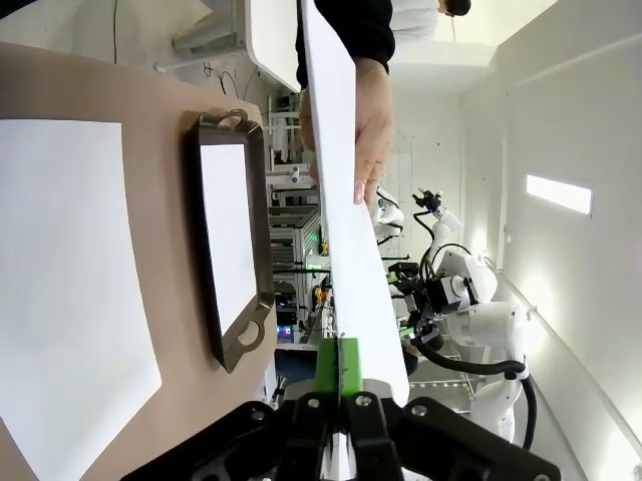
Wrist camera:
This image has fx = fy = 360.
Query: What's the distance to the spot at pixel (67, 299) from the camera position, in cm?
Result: The depth is 24.7 cm.
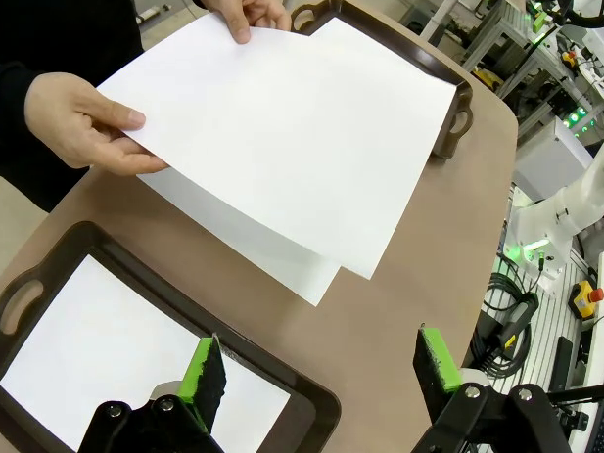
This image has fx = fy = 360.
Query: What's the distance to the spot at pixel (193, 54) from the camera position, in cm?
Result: The depth is 33.0 cm.
